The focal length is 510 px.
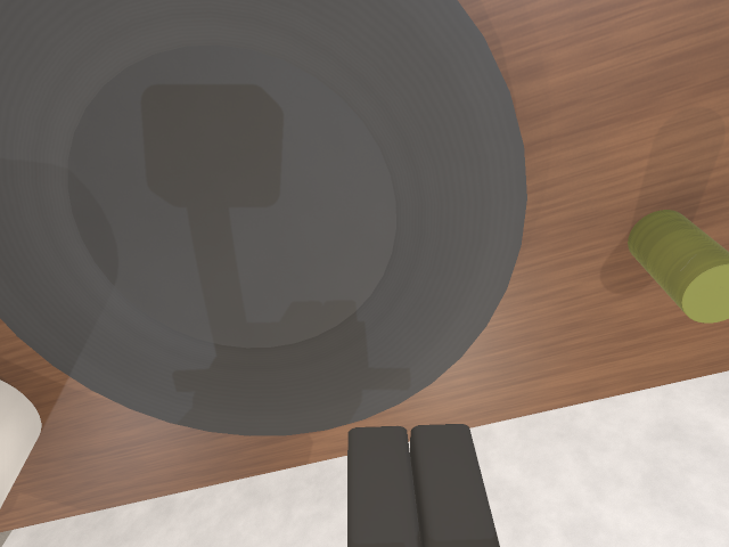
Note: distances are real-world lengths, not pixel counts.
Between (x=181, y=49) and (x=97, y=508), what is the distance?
0.970ft

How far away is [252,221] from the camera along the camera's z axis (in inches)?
8.64

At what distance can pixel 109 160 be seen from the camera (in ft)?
0.68

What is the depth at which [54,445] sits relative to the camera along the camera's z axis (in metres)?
0.30

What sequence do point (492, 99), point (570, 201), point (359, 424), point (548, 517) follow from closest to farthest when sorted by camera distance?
point (492, 99) < point (570, 201) < point (359, 424) < point (548, 517)

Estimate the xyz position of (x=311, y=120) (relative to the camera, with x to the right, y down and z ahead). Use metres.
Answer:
(-0.020, -0.059, 0.197)

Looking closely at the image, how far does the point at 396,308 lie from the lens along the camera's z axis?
0.24 meters

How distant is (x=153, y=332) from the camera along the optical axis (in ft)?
0.82

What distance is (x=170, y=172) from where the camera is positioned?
0.685 feet

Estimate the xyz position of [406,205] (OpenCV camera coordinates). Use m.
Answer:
(0.017, -0.028, 0.213)

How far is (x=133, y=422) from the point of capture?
0.950ft

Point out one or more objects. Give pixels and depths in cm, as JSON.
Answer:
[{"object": "plate", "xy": [254, 202], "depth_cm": 21.5}, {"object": "cylinder", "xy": [684, 263], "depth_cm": 18.8}]

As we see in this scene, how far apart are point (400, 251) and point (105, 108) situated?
13.0 centimetres

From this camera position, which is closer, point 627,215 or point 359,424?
point 627,215

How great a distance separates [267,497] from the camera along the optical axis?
0.75 metres

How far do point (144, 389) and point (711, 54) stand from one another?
28.5 centimetres

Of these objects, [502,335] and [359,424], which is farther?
[359,424]

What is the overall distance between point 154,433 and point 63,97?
0.618ft
